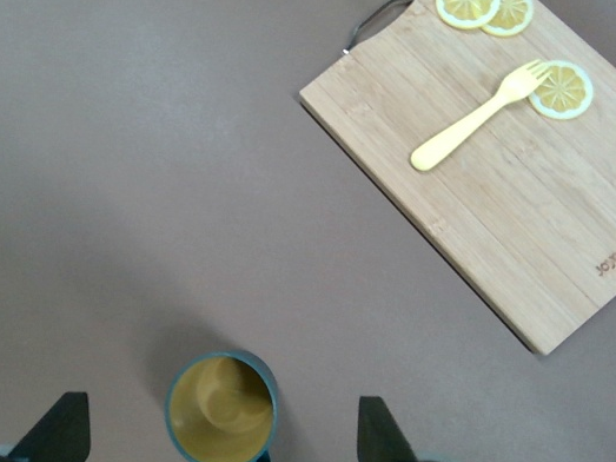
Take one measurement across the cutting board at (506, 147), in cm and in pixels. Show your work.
True size ≈ 24.3 cm
Endpoints: (419, 229), (603, 58)
Apparent size = √((603 - 419)² + (229 - 58)²) = 251 px
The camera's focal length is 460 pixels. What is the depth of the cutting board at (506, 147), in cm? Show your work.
Depth = focal length × true size / apparent size = 460 × 24.3 / 251 = 44.5 cm
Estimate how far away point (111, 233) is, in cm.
45.5
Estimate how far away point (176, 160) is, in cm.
46.3
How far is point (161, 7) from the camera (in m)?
0.496
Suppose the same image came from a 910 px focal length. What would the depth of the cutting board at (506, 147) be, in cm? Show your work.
Depth = focal length × true size / apparent size = 910 × 24.3 / 251 = 88.1 cm
